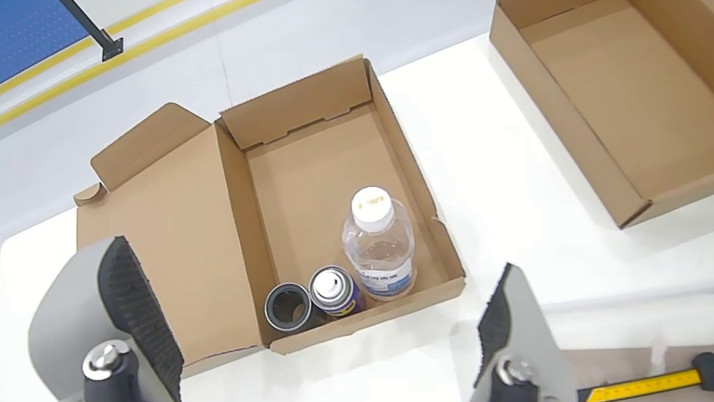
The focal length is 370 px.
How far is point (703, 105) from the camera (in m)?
0.417
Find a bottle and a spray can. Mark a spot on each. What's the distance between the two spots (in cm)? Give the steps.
Bottle: pixel (379, 242), depth ≈ 29.4 cm
Spray can: pixel (335, 293), depth ≈ 34.1 cm
Gap in the image plane ≈ 5.7 cm
Depth gap = 34.1 - 29.4 = 4.7 cm
Total distance = sqrt(gap in the image plane^2 + depth gap^2) = sqrt(5.7^2 + 4.7^2) = 7.4 cm
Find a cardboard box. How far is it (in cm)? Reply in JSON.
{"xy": [684, 64], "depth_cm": 43.8}
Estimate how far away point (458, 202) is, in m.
0.452
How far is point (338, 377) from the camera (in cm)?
41.6
